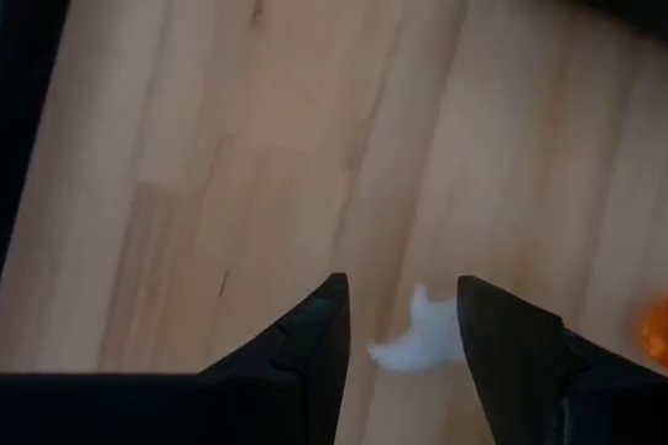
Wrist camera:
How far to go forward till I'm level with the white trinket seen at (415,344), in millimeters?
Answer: 7 mm from the fingertips.
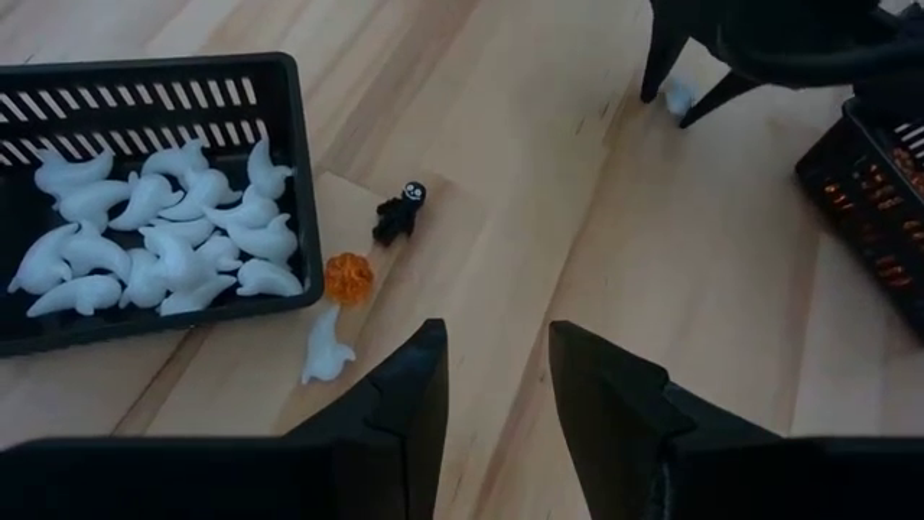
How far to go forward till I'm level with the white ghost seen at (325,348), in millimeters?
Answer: 86 mm from the fingertips.
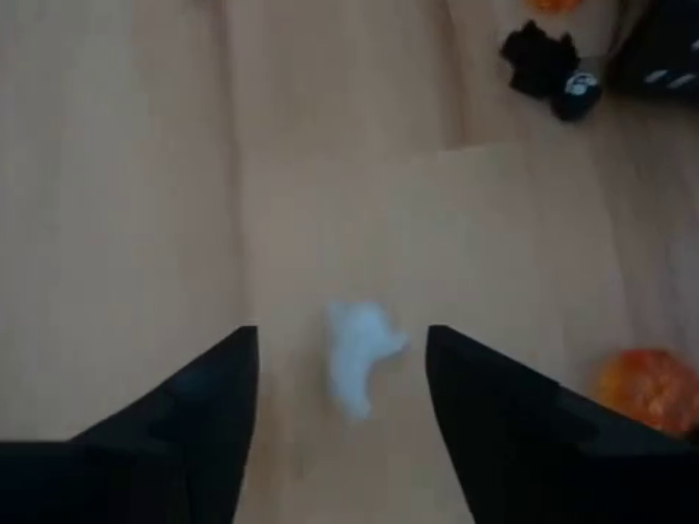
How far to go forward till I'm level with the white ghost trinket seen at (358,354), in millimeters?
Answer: 28 mm from the fingertips.
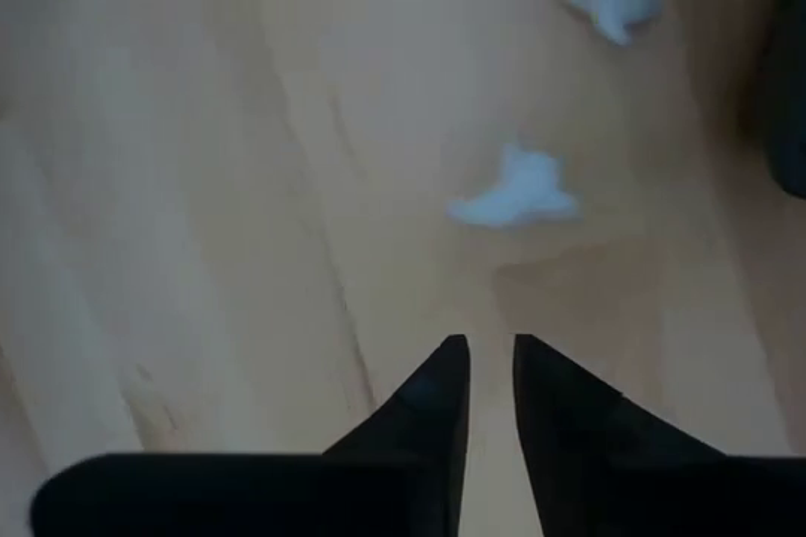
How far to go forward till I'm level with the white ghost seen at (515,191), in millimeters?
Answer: 43 mm from the fingertips.
